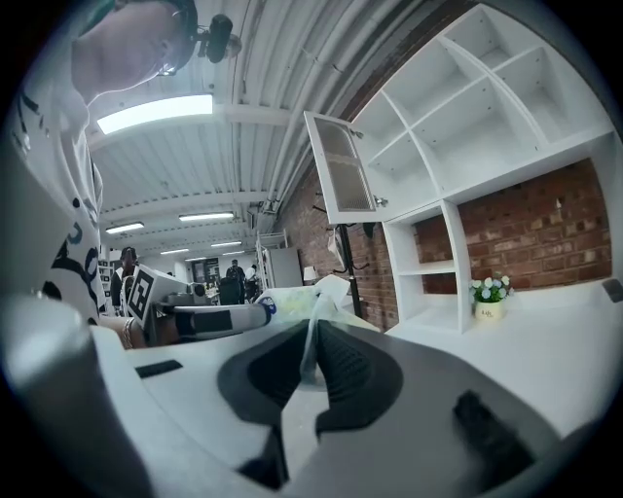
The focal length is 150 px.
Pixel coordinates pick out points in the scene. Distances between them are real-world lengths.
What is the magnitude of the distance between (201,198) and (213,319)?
353.0 cm

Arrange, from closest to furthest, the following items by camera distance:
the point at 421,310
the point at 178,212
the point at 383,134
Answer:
1. the point at 421,310
2. the point at 383,134
3. the point at 178,212

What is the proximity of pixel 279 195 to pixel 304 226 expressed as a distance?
0.854 m

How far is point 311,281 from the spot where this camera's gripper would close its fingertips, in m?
2.138

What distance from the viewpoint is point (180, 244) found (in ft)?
11.829

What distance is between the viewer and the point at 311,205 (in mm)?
2084

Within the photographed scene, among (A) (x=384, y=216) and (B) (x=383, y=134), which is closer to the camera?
(A) (x=384, y=216)

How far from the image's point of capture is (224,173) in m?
2.207

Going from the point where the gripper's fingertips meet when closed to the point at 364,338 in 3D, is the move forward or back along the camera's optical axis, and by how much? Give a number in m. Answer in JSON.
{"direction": "back", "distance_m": 0.034}

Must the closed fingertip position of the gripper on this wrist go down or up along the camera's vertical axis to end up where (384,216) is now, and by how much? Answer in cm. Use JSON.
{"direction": "up", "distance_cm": 21.0}

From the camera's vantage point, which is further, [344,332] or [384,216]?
[384,216]

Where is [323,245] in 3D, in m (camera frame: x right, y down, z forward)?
(0.131, -0.043, 1.881)

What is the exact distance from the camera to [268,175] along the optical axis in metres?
2.585

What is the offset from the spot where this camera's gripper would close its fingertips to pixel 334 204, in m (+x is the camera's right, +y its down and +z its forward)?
(0.089, -0.228, 0.456)

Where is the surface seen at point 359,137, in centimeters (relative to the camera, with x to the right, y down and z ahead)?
(27.3, -66.1, 72.7)

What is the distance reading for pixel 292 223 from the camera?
2879 mm

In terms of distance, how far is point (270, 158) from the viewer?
7.006ft

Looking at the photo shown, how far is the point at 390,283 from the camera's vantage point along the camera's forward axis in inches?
39.83

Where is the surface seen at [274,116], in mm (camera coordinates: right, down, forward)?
(-441, -1486, 1280)

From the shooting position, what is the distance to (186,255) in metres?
3.824

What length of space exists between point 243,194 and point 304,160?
1772 mm

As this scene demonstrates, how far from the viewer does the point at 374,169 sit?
0.710 m

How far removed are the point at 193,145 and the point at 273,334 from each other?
8.368ft

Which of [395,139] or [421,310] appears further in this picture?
[421,310]

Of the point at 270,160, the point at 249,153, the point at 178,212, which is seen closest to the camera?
the point at 249,153

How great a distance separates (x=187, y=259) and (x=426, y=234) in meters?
5.750

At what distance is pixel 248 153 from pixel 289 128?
1.011 m
